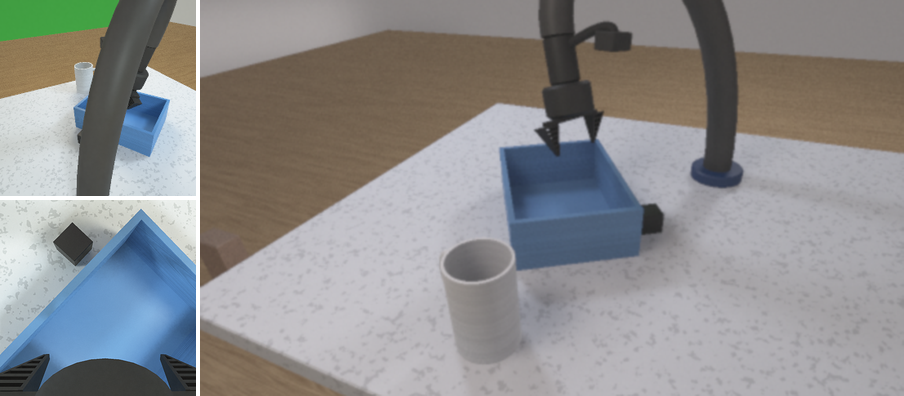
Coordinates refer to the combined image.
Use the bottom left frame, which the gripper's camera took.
### Need the farther of the cube at column 73, row 244 and the bin at column 132, row 310 from the camera.
The bin.

### Compute the depth of the spot at column 30, row 244 in camera coordinates. No need to be exact.
248 millimeters.

### Check whether the distance from the camera to the spot at column 160, row 266 is below 100 millimeters.
No.

### In three-dimensional space, how far apart are the bin at column 132, row 310 and the cube at column 73, row 244? No need to be exact.
117 millimeters.

### Estimate the camera's range to the spot at column 120, row 251. No need to be exact.
255 millimeters.

### what is distance of the spot at column 63, row 361 to the camera
No need to be exact.
246 millimeters.

### In the actual world, the spot at column 51, row 219 is how far from the spot at column 120, row 251? No need to be exact.
102 millimeters.

